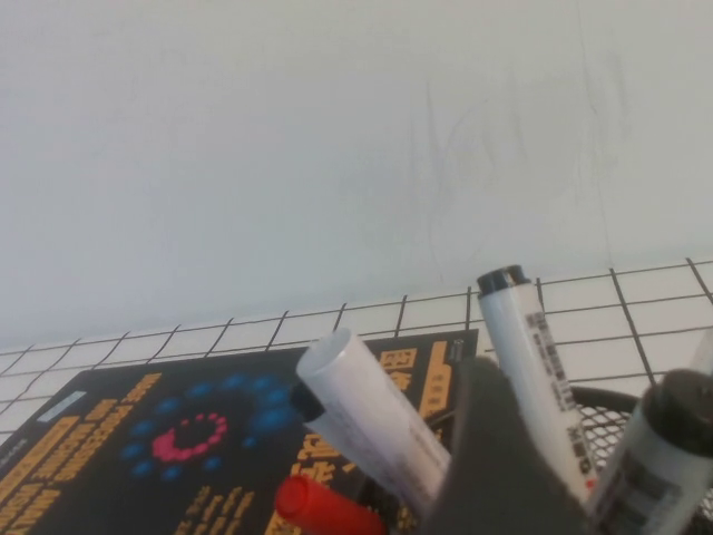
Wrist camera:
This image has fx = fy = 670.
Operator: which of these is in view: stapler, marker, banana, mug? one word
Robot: Marker
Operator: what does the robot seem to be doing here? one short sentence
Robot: It seems to be reaching for or handling the pens in the holder.
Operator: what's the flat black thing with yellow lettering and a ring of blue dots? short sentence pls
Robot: It looks like a book or a printed cover with Chinese text.
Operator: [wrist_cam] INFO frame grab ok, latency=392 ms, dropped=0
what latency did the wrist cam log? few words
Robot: 392 ms
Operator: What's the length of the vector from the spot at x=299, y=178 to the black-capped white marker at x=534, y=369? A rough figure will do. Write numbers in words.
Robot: thirty-three centimetres
